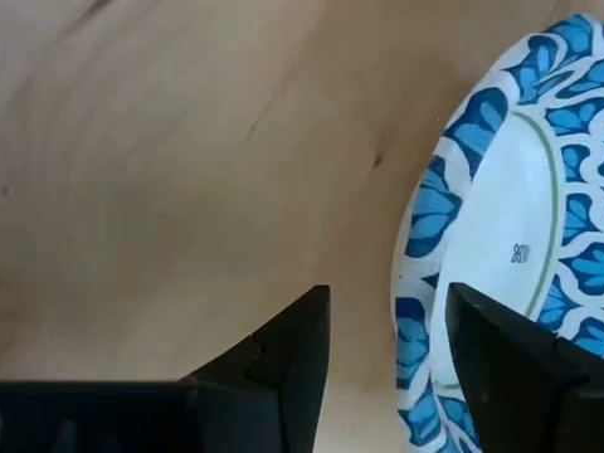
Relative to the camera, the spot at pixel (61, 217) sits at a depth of 9.6 centimetres.
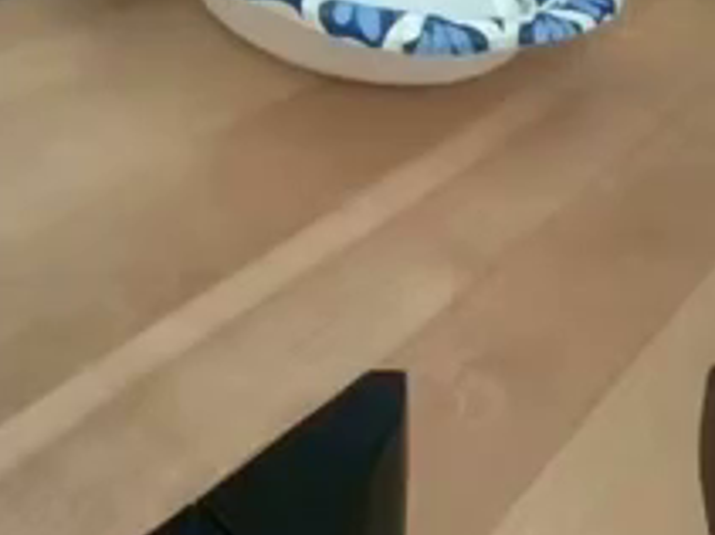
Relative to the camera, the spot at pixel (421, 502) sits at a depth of 23.9 centimetres.
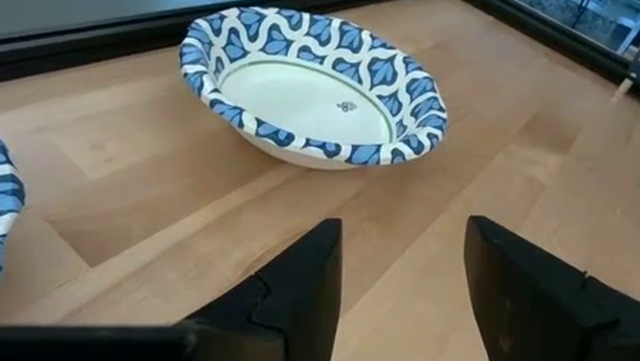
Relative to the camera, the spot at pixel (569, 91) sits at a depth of 53.1 centimetres.
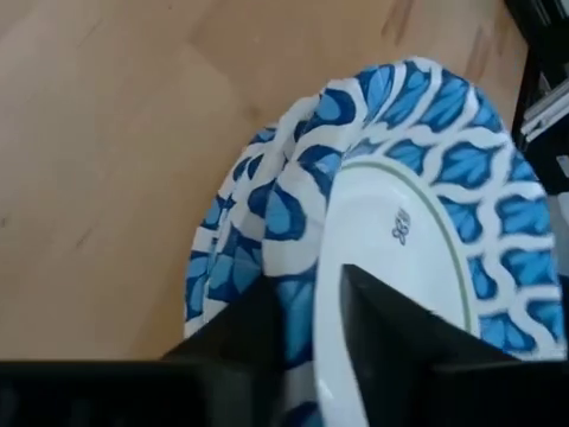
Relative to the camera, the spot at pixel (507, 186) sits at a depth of 19.1 centimetres.
